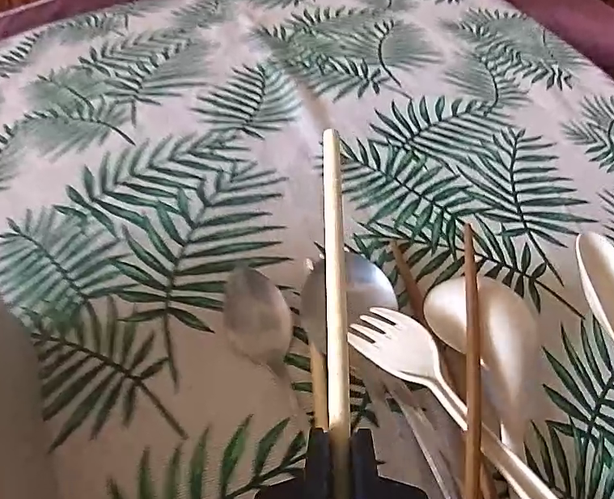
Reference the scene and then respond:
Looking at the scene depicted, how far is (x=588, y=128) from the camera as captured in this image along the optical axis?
363 millimetres

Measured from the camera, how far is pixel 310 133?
0.32 m

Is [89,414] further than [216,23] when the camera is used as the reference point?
No

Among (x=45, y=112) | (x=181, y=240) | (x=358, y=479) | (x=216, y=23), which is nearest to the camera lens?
(x=358, y=479)

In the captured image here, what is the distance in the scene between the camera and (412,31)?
460mm

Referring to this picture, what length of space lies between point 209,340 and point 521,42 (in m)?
0.46

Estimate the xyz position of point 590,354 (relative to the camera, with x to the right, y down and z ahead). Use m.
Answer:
(0.141, 0.049, 0.215)

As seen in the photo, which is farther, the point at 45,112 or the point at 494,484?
the point at 45,112

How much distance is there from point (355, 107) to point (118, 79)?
196 millimetres

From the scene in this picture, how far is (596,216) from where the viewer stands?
286 mm

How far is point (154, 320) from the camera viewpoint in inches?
8.80

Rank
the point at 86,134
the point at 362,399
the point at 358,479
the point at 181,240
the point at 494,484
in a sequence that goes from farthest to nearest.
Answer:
the point at 86,134, the point at 181,240, the point at 362,399, the point at 494,484, the point at 358,479

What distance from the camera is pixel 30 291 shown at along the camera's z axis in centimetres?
23.4

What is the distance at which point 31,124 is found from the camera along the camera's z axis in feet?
1.12

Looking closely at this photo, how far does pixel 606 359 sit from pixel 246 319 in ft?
0.59

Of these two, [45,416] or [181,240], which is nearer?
[45,416]

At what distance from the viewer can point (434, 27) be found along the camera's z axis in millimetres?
474

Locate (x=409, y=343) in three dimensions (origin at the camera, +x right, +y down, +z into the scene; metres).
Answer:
(0.040, 0.036, 0.188)

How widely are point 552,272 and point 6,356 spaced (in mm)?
267

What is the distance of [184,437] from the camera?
18.5 cm

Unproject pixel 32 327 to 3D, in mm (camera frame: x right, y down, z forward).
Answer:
(-137, 34, 219)

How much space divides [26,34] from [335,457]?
58.0 centimetres

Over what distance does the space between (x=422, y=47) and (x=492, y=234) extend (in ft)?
0.81
